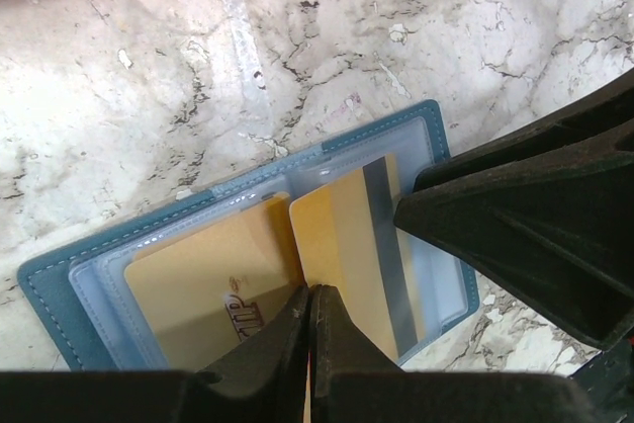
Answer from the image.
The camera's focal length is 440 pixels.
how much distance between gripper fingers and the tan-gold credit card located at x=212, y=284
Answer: About 3.4cm
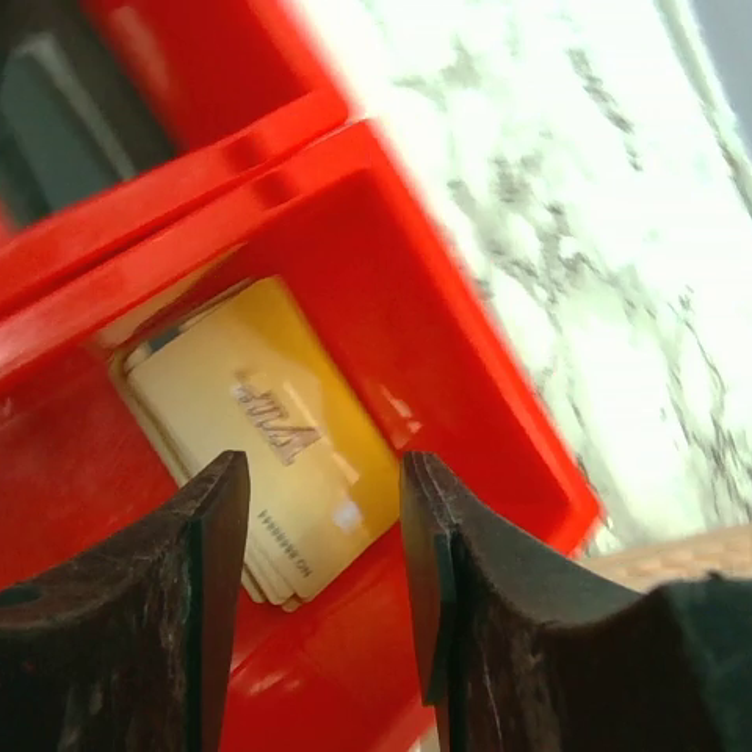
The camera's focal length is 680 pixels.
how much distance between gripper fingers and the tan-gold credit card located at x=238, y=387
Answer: About 6.5cm
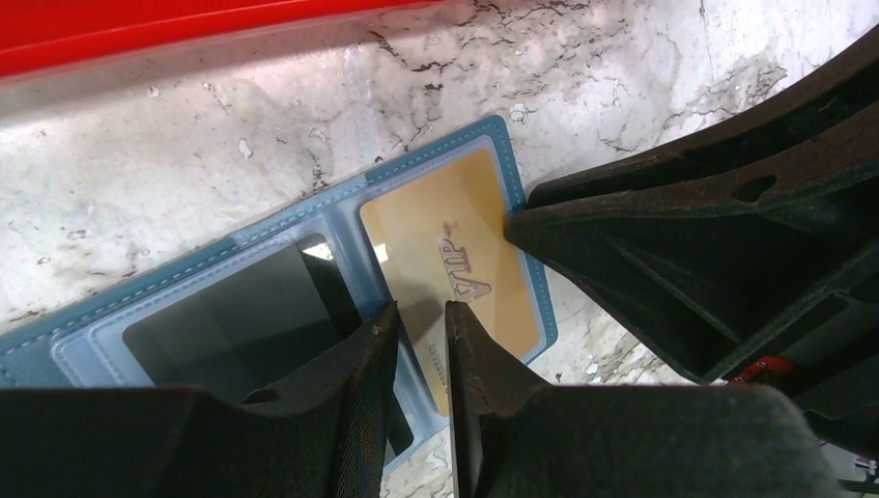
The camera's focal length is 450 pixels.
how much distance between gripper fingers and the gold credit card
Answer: About 2.4cm
